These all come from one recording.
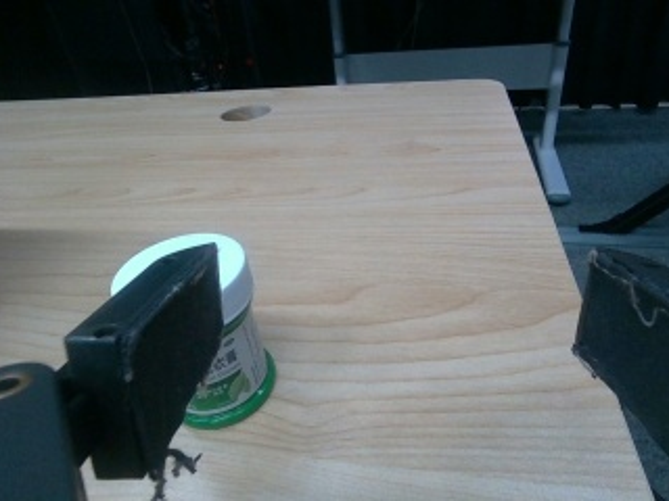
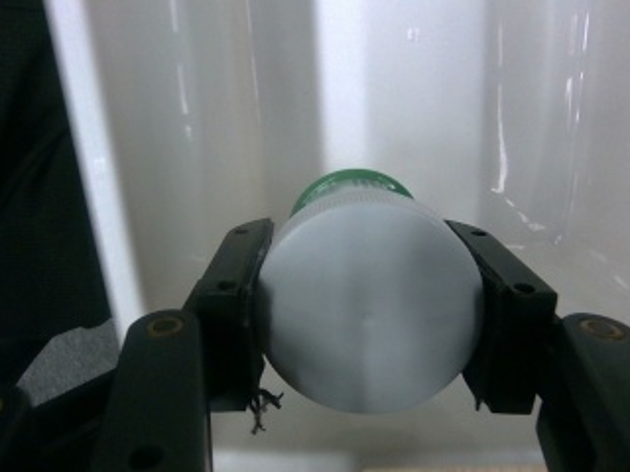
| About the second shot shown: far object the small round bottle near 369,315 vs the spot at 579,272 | spot at 579,272 |
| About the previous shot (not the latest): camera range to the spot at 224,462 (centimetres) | 14.5 |
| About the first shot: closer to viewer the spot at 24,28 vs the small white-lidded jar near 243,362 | small white-lidded jar near 243,362 |
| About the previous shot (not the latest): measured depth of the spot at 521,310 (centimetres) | 18.5 |
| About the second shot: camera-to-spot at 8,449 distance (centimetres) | 5.2 |
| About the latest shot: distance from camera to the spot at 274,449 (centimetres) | 13.8 |
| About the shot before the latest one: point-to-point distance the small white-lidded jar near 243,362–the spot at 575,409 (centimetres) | 11.0 |
